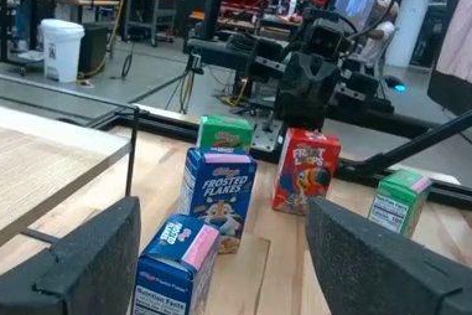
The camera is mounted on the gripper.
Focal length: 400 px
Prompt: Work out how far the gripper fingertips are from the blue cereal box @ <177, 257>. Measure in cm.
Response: around 16.5 centimetres

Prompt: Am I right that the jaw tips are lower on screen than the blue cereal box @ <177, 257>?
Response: no

